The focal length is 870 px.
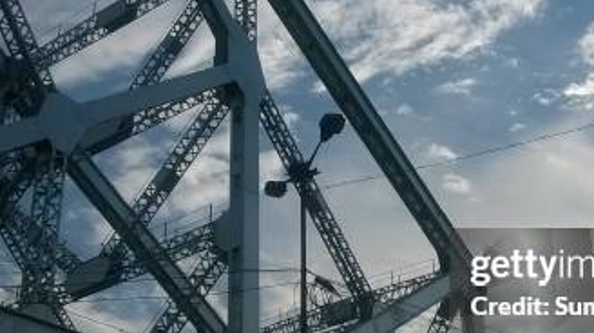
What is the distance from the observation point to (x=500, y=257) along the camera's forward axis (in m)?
44.8

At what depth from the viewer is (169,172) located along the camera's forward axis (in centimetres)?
3253

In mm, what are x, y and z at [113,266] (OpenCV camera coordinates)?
(-6943, 3812, 33337)

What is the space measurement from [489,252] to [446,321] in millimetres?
4583

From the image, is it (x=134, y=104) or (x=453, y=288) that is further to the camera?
(x=453, y=288)

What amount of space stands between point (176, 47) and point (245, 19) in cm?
294

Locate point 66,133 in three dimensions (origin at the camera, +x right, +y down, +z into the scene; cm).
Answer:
(-711, -103, 2733)

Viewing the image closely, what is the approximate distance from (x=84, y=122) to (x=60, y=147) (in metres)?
1.24

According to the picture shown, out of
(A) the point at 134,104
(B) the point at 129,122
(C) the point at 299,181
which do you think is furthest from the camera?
(B) the point at 129,122

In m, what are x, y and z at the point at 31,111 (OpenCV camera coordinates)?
(-9.30, -1.94, 31.20)

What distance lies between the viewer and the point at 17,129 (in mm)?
25712

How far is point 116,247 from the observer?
33846mm

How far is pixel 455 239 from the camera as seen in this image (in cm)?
4679

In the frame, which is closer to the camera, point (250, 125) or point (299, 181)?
point (299, 181)

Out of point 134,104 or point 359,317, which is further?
point 359,317

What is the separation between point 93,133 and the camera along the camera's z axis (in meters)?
34.3

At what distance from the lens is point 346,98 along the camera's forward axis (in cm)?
4017

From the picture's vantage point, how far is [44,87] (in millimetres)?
29239

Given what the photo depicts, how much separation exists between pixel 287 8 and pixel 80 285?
1423cm

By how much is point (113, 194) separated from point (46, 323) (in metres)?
10.3

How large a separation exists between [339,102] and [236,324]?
563 inches

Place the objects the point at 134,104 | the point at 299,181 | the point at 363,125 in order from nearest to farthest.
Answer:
the point at 299,181
the point at 134,104
the point at 363,125

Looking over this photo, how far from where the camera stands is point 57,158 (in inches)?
1073
